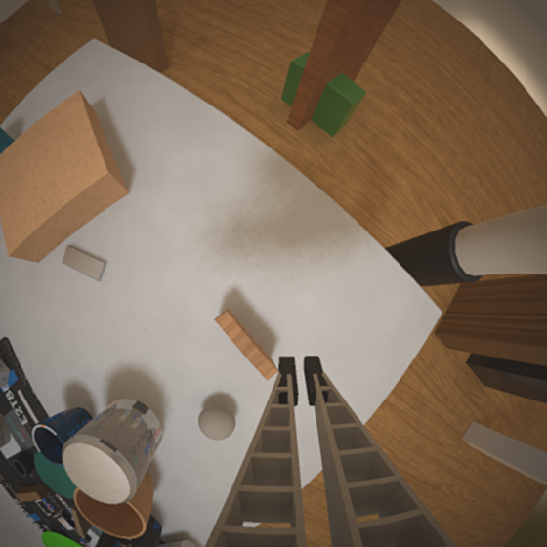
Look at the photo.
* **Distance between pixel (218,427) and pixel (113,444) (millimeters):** 103 millimetres
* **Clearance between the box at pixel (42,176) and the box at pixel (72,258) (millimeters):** 11 millimetres
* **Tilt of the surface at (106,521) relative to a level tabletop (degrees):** 88 deg
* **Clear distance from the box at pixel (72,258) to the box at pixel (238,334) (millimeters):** 143 millimetres
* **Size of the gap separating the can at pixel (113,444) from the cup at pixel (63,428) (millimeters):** 15 millimetres
